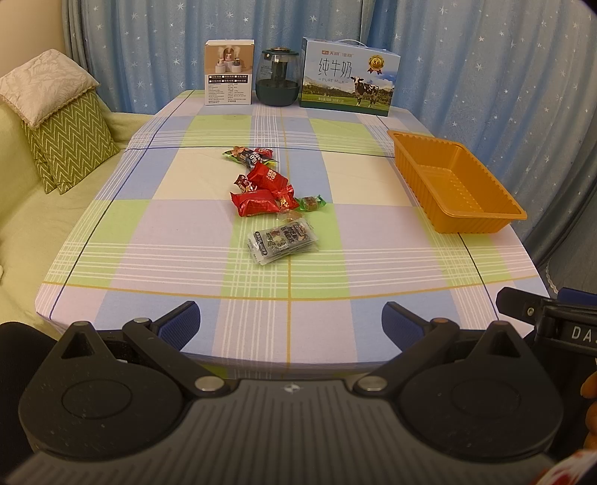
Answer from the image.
Operator: Can you tell how far the surface at column 245, row 113 is from the camera in cm?
Robot: 67.1cm
Operator: Which object, the surface at column 340, row 22 or the surface at column 389, row 267, has more distance to the camera?
Robot: the surface at column 340, row 22
Operator: Is the surface at column 244, row 141 at a shallower depth than the surface at column 179, row 260? Write 1 for yes and 0 for no.
Robot: 0
